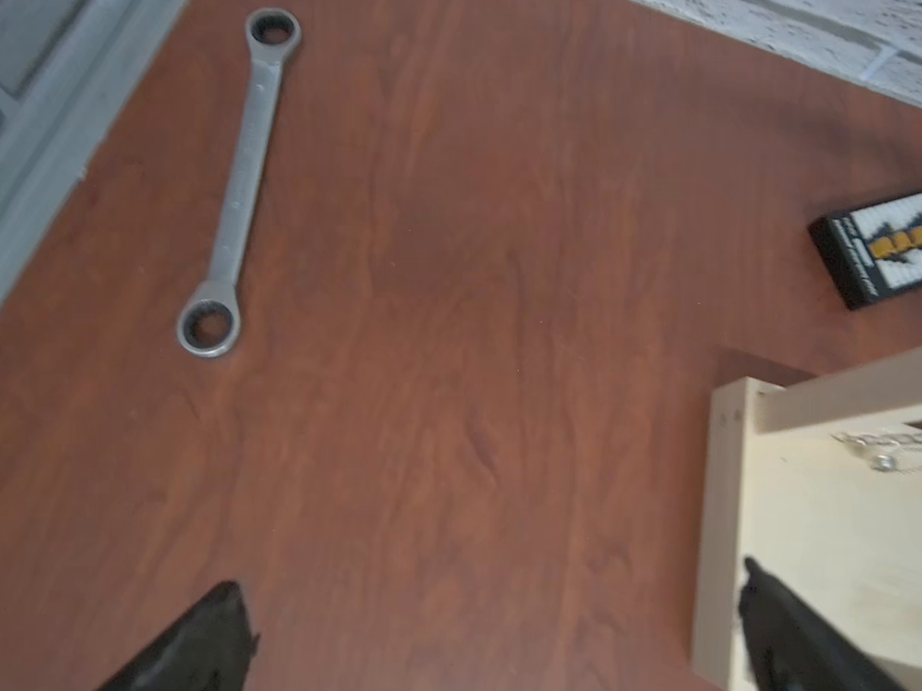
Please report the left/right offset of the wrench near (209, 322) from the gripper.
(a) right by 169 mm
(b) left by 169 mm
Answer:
(b)
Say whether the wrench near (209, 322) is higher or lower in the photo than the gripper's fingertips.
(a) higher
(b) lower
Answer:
(a)
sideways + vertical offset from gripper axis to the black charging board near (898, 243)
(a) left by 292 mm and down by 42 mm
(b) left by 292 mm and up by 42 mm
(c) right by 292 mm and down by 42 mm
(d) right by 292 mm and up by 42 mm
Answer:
(c)
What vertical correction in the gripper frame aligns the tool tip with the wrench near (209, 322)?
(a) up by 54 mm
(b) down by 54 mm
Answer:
(b)
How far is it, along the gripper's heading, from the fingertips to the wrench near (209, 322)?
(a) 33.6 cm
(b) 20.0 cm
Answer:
(b)
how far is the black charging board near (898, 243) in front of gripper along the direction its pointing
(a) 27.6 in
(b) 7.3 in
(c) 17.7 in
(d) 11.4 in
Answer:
(d)
